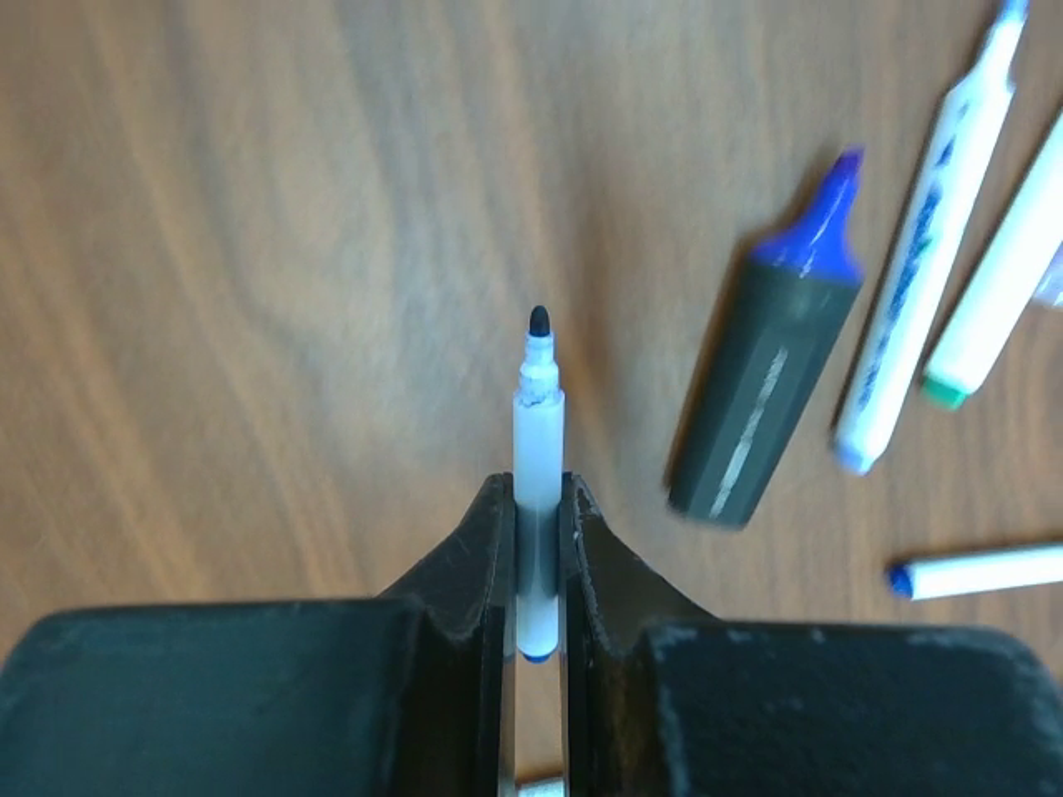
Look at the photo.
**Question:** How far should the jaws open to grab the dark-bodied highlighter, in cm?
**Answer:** 2.5

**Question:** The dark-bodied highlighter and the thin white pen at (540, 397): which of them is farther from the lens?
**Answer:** dark-bodied highlighter

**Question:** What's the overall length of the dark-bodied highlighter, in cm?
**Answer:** 9.7

